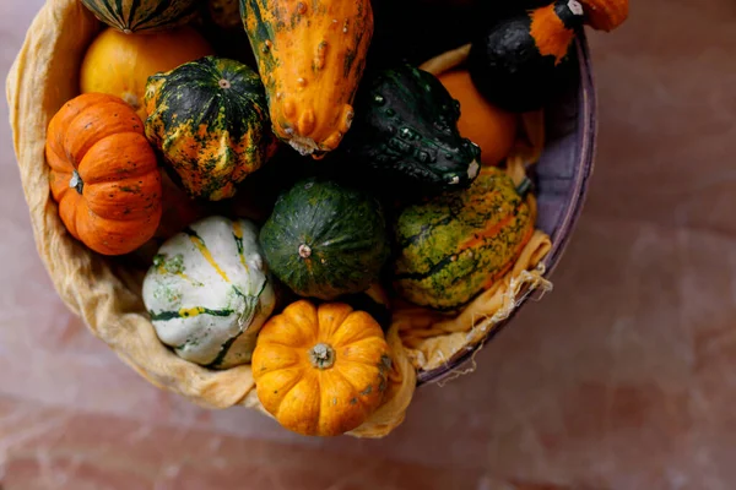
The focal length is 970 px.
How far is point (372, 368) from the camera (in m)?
0.552
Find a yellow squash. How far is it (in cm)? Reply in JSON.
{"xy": [136, 61], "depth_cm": 58.4}
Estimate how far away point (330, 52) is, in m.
0.522
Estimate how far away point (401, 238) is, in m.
0.589
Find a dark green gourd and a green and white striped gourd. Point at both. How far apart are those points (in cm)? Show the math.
Dark green gourd: pixel (411, 134), depth ≈ 55.7 cm
Green and white striped gourd: pixel (210, 292), depth ≈ 57.3 cm
Difference across the image ≈ 14.9 cm
Depth difference = 57.3 − 55.7 = 1.6 cm
Straight-line distance = √(difference across the image² + depth difference²) = √(14.9² + 1.6²) = 15.0 cm
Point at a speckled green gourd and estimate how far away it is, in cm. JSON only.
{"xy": [210, 124], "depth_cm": 54.3}
